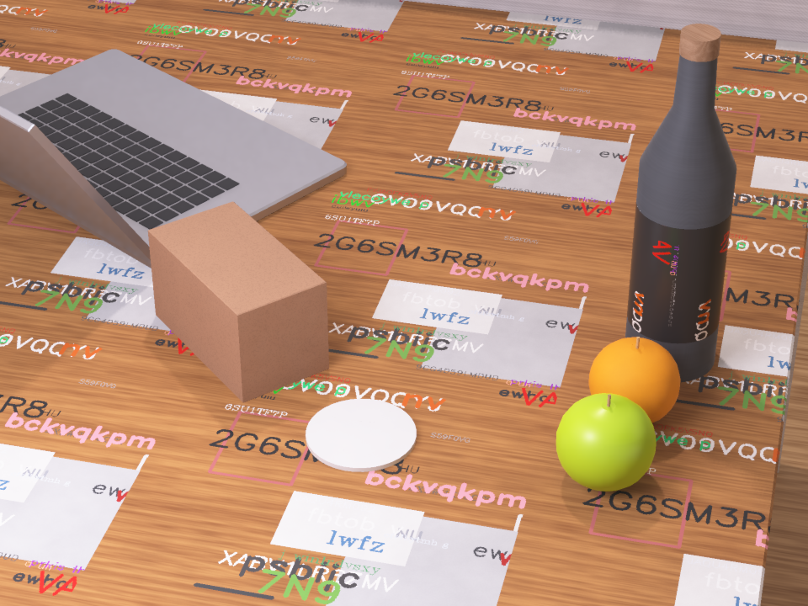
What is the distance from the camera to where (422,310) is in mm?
1634

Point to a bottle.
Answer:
[684,216]

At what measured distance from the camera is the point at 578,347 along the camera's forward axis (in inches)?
62.55

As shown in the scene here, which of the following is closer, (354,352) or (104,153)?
(354,352)

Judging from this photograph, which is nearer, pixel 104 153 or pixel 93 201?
pixel 93 201

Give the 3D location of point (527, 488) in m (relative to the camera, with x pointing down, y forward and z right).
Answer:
(0.142, 1.437, 0.095)

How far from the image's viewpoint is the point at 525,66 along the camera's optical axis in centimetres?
200.9

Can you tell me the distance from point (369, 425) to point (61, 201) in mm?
397

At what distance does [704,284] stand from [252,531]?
0.410 metres

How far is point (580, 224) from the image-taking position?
5.738 ft

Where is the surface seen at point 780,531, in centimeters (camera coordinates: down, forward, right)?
(28.0, 229.9, 46.2)

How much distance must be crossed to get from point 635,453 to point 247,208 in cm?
51.8

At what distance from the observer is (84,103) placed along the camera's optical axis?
75.46 inches

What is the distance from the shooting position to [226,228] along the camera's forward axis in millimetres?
1579

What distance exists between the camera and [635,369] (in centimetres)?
146.0

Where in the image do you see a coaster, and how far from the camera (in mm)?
(361, 435), 1484 mm

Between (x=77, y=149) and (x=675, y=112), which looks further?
(x=77, y=149)

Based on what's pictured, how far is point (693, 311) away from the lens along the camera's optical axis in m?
1.508

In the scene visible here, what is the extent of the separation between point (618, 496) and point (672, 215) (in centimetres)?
22.2
